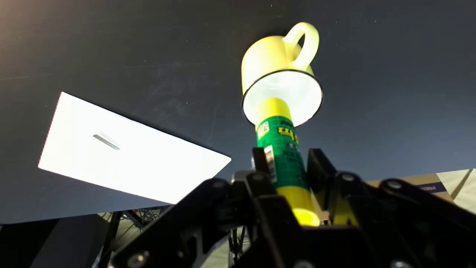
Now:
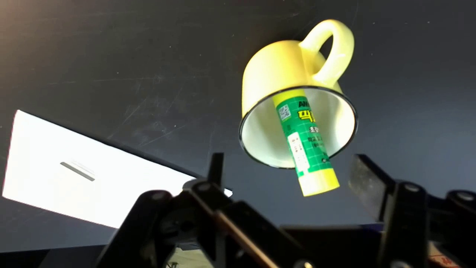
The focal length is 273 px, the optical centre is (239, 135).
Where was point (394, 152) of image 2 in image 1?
[359, 121]
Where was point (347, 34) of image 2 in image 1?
[315, 33]
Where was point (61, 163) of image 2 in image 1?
[93, 135]
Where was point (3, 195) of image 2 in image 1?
[39, 166]
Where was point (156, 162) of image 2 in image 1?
[170, 133]
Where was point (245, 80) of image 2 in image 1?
[243, 65]
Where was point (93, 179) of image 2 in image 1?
[118, 149]
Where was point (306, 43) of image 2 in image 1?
[288, 38]
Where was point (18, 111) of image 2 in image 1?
[62, 92]
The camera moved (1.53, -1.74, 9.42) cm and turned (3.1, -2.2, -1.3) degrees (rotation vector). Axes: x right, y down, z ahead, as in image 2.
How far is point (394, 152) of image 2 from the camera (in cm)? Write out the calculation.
Match in image 1: (359, 121)
Lens distortion: small
With the camera's turn undone = (359, 121) rotated by (-3.1, 2.2, 1.3) degrees = (372, 139)
Disparity in x = 372 - 394 = -22 px
Pixels from centre = 372 - 239 = 133 px
Depth = (focal length * move right - pixels from centre * move ahead) / disparity = (273 * 1.53 - 133 * 9.42) / (-22) = (417.69 - 1252.86) / (-22) = -835.17 / (-22) = 38.0 cm
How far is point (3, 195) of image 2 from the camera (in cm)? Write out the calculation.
Match in image 1: (39, 166)
Lens distortion: small
With the camera's turn undone = (39, 166) rotated by (-3.1, 2.2, 1.3) degrees = (53, 176)
Disparity in x = 53 - 3 = 50 px
Pixels from centre = 53 - 239 = -186 px
Depth = (focal length * move right - pixels from centre * move ahead) / disparity = (273 * 1.53 - (-186) * 9.42) / 50 = (417.69 - (-1752.12)) / 50 = 2169.81 / 50 = 43.4 cm
